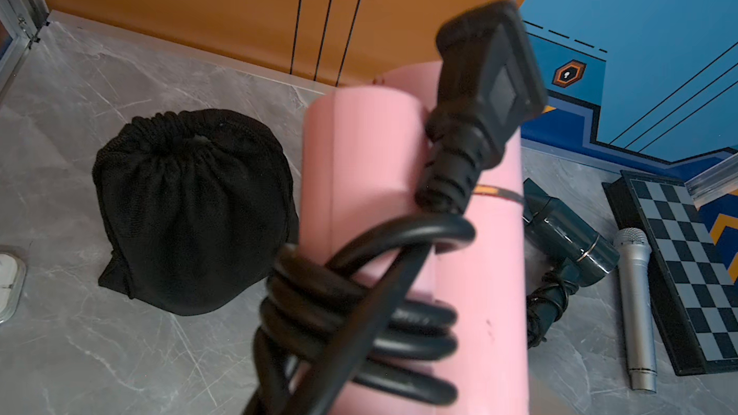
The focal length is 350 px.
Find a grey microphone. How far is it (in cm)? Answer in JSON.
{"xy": [630, 238], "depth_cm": 54.5}
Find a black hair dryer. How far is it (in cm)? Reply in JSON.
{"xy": [578, 249], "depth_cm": 47.9}
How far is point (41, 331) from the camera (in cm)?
31.6
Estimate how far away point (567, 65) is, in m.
0.530
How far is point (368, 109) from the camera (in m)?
0.079
